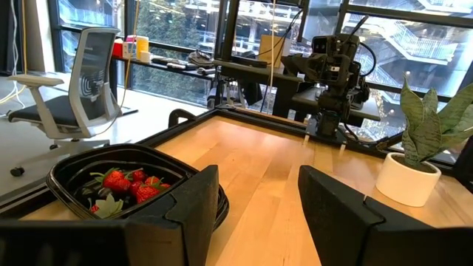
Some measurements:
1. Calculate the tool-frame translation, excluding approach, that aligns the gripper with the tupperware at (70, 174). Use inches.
left 9.7 in and down 4.3 in
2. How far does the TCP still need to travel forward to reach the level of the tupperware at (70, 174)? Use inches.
7.8 in
